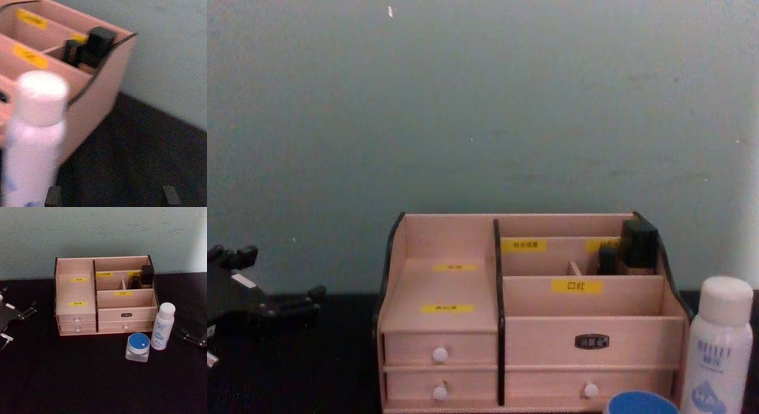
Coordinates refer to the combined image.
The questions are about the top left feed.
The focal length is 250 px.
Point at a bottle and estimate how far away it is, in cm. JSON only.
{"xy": [35, 147], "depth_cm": 17.7}
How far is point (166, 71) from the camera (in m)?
0.459
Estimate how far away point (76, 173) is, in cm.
30.8
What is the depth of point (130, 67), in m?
0.484
